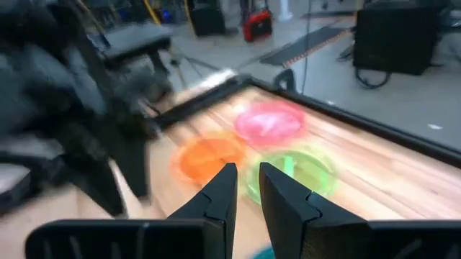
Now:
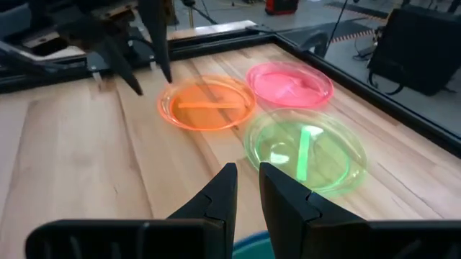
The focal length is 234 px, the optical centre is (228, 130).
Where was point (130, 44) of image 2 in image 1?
[142, 126]
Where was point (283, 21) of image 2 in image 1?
[263, 45]
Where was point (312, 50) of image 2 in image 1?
[283, 86]
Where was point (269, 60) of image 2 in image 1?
[250, 104]
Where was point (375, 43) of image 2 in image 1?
[353, 42]
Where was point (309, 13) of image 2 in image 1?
[285, 30]
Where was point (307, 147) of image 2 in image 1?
[291, 171]
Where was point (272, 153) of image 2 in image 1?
hidden
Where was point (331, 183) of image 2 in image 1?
hidden
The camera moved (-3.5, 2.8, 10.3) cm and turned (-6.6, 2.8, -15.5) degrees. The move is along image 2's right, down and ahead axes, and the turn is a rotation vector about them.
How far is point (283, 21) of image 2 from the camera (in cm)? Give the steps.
In image 1: (263, 45)
Lens distortion: small
With the camera's turn undone = (263, 45) rotated by (6.6, -2.8, 15.5) degrees = (279, 26)
Shift in y = 26 - 21 = 5 px, too small to triangulate
Depth ≈ 315.6 cm
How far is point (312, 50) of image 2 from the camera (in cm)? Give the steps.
In image 1: (283, 86)
Lens distortion: small
With the camera's turn undone = (283, 86) rotated by (6.6, -2.8, 15.5) degrees = (286, 74)
Shift in x = 286 - 312 = -26 px
Pixels from centre = 286 - 228 = 58 px
Depth = (focal length · move right - pixels from centre · move ahead) / shift = (234 · (-3.5) - 58 · 10.3) / (-26) = (-819 - 597.4) / (-26) = -1416.4 / (-26) = 54.5 cm
